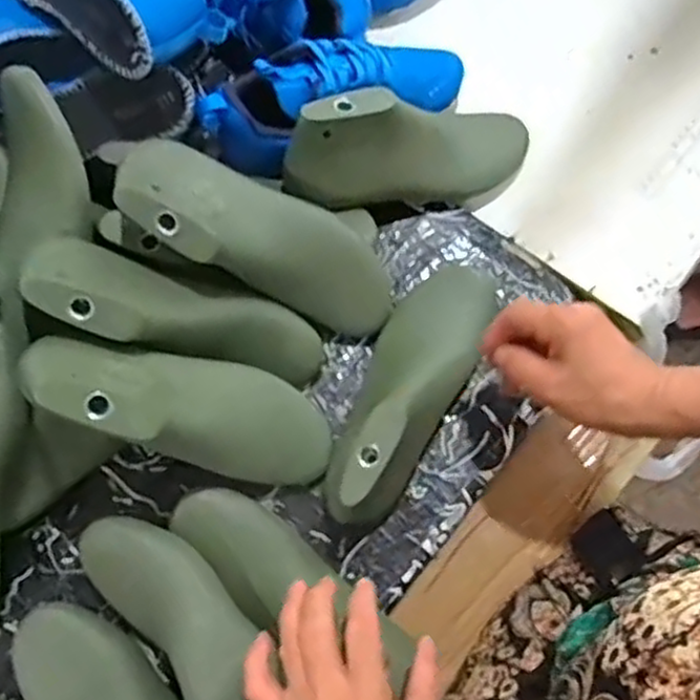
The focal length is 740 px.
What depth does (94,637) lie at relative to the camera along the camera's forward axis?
0.490 meters

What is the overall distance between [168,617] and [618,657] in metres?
0.312

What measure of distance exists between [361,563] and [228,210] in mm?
260

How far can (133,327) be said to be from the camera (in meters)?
0.460

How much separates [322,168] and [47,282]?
0.218m

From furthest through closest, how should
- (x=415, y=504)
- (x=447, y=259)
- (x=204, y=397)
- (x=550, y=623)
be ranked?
(x=447, y=259)
(x=415, y=504)
(x=204, y=397)
(x=550, y=623)

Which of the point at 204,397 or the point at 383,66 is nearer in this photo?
the point at 204,397

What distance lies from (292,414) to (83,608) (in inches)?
7.86

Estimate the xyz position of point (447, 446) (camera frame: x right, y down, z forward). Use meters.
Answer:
(0.073, 0.073, 0.551)

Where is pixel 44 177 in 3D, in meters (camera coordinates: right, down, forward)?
(-0.201, -0.113, 0.506)

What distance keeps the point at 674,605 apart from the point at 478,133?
1.522ft

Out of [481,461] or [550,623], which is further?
[481,461]

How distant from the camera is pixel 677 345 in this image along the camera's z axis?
143.7cm

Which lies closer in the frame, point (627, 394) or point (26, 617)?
point (627, 394)

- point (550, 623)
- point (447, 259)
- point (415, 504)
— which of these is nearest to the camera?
point (550, 623)

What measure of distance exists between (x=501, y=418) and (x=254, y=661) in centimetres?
25.3

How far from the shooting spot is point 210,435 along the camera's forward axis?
1.516 ft

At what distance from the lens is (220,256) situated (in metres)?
0.485

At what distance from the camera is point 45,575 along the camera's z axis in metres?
0.533

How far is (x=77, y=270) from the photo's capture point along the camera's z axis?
464mm

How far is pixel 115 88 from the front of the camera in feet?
1.844

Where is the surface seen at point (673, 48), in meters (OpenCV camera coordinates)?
(0.296, -0.275, 0.685)

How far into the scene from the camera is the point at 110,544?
48.3cm
